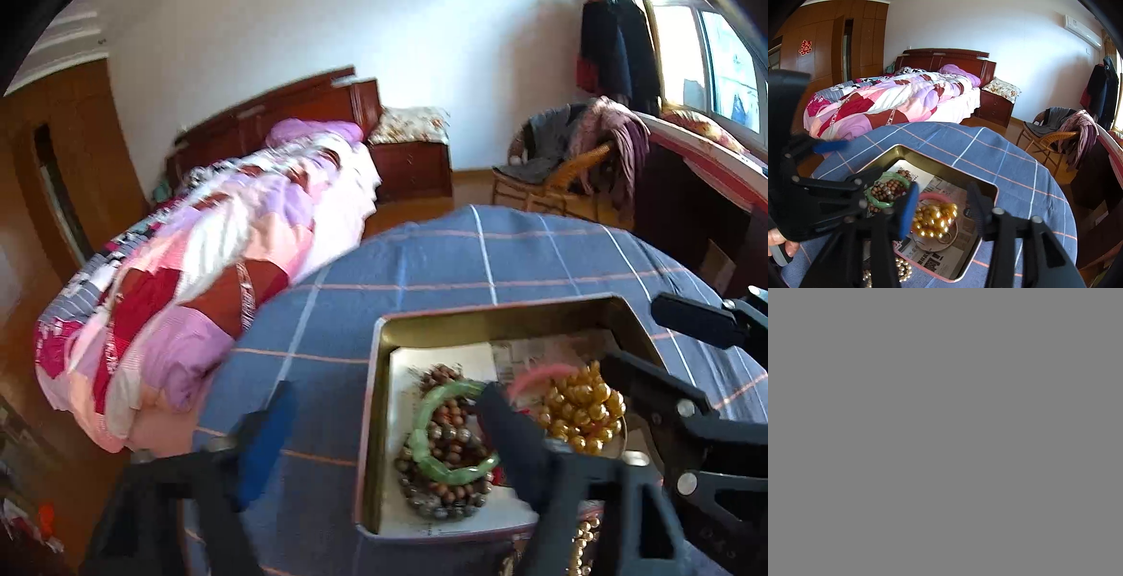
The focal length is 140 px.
The surface at (954, 60) sits 1902 mm from the camera.
Looking through the camera, the gold beads at (934, 216) are about 147 mm away.
From the viewpoint of this photo, the blue checked cloth at (1011, 159) is 305 mm away.
The scene depth at the metal tin at (923, 159) is 245 mm.
